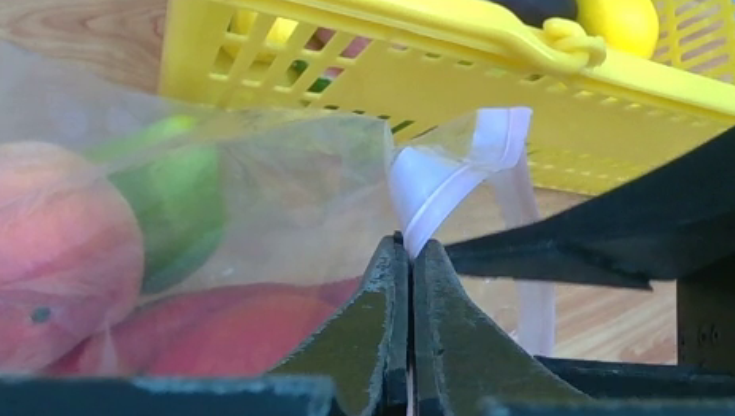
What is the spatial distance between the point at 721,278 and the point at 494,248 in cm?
6.1

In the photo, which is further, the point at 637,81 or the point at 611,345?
the point at 611,345

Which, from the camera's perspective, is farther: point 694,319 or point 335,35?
point 335,35

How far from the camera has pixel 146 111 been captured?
335 mm

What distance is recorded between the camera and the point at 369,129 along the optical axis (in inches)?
13.61

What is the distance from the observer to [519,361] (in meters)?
0.085

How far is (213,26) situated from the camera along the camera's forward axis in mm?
261

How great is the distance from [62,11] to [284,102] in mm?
169

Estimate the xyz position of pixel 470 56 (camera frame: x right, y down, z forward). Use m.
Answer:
(0.037, -0.055, 0.242)

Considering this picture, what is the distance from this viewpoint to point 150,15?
43.0 cm

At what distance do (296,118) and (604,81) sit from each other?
0.154m

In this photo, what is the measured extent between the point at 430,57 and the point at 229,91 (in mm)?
106

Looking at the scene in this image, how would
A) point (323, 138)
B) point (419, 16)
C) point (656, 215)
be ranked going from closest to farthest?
point (656, 215) → point (419, 16) → point (323, 138)

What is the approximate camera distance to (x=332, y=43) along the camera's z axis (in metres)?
0.267

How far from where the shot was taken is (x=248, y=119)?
1.117 feet

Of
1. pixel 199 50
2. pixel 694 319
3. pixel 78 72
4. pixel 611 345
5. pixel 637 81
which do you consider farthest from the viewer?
pixel 611 345

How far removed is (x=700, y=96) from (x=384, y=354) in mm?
239

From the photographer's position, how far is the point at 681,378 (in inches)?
5.71

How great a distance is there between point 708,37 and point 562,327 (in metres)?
0.253

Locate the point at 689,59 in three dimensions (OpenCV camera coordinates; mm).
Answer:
(259, -119, 526)

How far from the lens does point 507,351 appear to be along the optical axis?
0.088 m

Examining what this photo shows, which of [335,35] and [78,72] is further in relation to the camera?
[78,72]

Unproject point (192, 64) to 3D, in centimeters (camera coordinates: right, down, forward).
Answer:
(-7.5, -6.2, 29.9)
